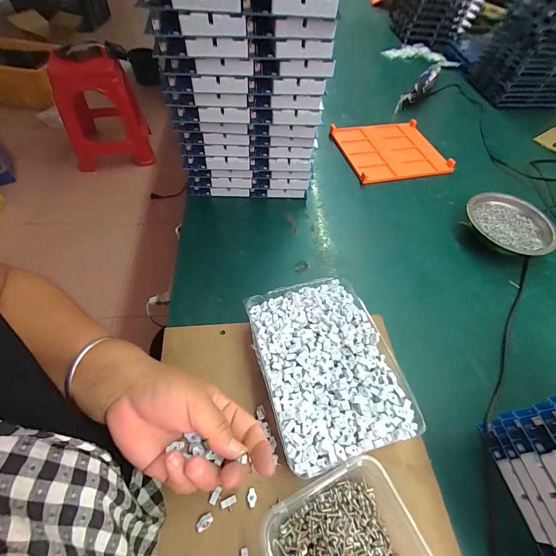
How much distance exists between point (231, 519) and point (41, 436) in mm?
173

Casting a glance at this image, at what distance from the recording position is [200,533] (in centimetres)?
24.8

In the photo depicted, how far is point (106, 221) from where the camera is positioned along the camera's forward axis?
1.675 metres

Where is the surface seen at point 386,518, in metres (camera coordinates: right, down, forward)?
(0.093, 0.206, 0.256)

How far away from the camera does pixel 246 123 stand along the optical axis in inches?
15.41

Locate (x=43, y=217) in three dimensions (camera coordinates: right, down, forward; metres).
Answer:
(-1.270, -0.329, 1.637)

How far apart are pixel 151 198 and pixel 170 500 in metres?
1.647

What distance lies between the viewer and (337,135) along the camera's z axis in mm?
609

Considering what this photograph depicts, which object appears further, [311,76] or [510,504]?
[311,76]

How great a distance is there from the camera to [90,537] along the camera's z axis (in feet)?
0.563

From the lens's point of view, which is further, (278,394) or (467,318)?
(467,318)

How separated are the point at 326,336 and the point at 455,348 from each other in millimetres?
178

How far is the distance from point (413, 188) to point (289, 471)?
0.490 metres

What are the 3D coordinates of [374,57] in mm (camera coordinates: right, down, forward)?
(281, -645, 875)

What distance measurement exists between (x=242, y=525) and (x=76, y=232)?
5.967ft

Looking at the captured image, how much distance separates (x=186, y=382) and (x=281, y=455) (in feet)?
0.395

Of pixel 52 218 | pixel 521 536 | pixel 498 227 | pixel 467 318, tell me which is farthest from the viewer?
pixel 52 218

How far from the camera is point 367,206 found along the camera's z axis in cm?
50.3

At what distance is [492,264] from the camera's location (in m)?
0.444

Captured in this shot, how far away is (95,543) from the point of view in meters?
0.173

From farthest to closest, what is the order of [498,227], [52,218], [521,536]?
[52,218]
[498,227]
[521,536]

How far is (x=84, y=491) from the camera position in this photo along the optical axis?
0.175m

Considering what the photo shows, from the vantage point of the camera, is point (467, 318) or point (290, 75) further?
point (467, 318)
